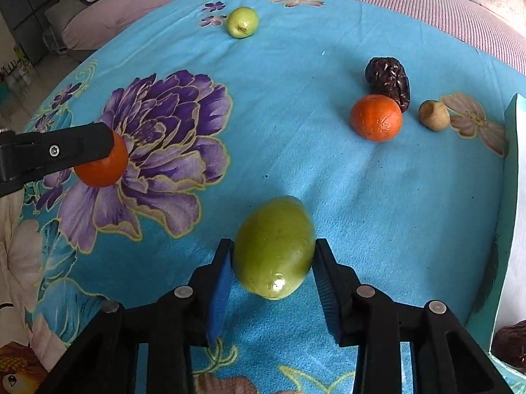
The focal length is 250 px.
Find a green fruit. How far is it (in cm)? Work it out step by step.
Pixel: (275, 239)
Opposite edges: (238, 231), (312, 260)
Size in the image = sqrt((312 - 238)**2 + (260 - 231)**2) = 79 px
Actual size ~ 3.6 cm
Depth = focal length * actual size / size in the image = 250 * 3.6 / 79 = 11.4 cm
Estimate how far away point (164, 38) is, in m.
0.281
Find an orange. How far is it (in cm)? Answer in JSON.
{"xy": [376, 115], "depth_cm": 14.3}
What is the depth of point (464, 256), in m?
0.110
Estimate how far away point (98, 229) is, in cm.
14.1
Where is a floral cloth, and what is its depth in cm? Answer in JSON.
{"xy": [226, 124], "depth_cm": 17.7}
